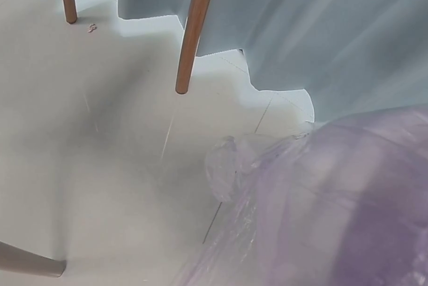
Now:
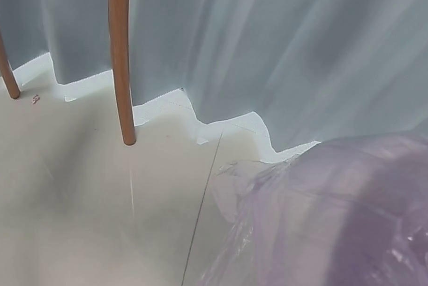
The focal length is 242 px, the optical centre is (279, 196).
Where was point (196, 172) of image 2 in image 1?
[239, 134]
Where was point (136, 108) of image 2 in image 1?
[196, 59]
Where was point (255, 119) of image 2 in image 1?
[304, 96]
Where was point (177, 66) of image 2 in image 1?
[244, 27]
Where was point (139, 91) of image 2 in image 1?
[203, 43]
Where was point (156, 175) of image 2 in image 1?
[200, 129]
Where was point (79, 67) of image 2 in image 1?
[144, 6]
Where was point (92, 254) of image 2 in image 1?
[125, 191]
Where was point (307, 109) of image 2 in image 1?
[360, 101]
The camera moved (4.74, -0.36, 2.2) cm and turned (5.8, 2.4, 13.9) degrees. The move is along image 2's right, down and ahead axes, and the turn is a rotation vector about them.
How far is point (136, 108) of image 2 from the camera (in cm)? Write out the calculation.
Match in image 1: (196, 59)
Lens distortion: too large to triangulate
Estimated depth ≈ 52.6 cm
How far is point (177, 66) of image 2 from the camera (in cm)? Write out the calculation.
Match in image 1: (244, 27)
Lens distortion: too large to triangulate
Estimated depth ≈ 49.3 cm
